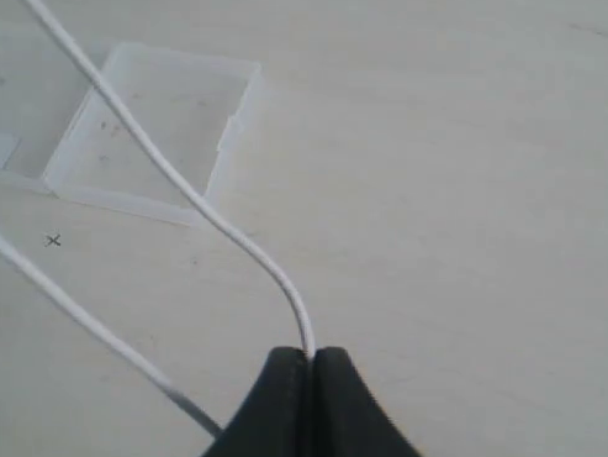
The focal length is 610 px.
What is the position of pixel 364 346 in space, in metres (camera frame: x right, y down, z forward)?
(0.029, 0.057, 0.296)

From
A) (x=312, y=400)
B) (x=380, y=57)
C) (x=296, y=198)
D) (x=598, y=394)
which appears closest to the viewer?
(x=312, y=400)

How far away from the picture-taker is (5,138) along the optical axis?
370 millimetres

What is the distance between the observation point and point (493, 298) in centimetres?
30.3

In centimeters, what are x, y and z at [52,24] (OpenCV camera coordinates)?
(-17.2, -13.9, 41.8)

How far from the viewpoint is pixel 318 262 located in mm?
319

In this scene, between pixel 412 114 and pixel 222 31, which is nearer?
pixel 412 114

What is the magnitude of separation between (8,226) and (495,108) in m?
0.287

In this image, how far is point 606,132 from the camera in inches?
13.65

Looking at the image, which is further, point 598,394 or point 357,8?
point 357,8

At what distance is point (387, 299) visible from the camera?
30.6 cm

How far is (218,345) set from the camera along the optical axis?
0.301 metres

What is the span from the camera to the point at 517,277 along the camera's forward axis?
1.010 ft

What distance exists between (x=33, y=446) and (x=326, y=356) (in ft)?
0.743

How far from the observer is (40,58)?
0.401 metres

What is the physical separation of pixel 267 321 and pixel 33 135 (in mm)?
189

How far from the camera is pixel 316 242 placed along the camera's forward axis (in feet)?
1.064

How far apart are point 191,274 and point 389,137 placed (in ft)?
0.452

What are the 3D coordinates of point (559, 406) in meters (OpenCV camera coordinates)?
(0.115, 0.081, 0.278)

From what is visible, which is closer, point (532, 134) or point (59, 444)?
point (59, 444)

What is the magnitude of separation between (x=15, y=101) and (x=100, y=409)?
0.682ft

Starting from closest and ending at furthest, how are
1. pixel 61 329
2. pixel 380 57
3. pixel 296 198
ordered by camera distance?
pixel 61 329
pixel 296 198
pixel 380 57

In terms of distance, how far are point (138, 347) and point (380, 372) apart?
0.391ft
